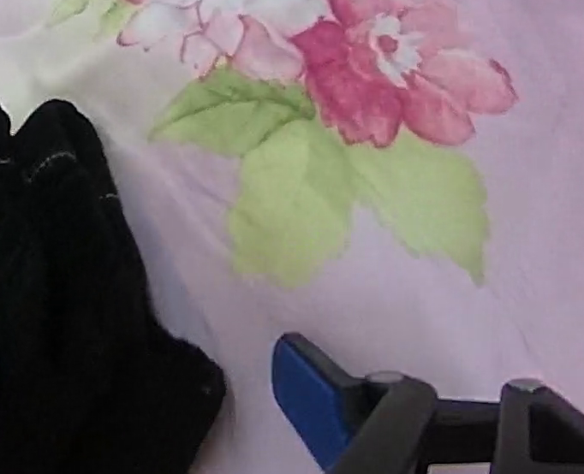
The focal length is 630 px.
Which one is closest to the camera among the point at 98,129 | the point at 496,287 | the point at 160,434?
the point at 160,434

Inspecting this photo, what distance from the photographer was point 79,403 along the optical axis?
146 millimetres

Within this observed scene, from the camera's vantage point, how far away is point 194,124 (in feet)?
0.69

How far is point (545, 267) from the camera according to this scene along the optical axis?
0.588 feet

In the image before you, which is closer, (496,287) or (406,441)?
(406,441)

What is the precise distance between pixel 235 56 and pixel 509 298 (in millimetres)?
120

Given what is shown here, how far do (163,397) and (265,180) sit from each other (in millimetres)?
78

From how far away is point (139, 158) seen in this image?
21.1cm

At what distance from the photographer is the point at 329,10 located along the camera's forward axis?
0.717 feet

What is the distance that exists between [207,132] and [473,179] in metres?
0.09

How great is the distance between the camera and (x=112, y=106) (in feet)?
0.72

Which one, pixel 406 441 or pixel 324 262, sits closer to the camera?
pixel 406 441

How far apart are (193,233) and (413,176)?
0.07 meters

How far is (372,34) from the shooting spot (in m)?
0.21

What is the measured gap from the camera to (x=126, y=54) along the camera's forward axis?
0.743 feet

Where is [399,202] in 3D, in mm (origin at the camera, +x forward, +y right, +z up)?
(193, 33, 10)

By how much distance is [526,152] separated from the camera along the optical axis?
0.632 feet

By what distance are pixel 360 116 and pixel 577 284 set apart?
86 mm

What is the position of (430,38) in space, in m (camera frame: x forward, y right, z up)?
(0.212, 0.050, 0.066)

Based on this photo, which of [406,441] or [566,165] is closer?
[406,441]

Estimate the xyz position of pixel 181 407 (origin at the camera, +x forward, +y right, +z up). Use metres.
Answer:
(0.152, -0.026, -0.042)

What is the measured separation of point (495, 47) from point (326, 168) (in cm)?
7.5

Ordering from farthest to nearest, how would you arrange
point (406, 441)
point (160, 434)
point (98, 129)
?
point (98, 129), point (160, 434), point (406, 441)
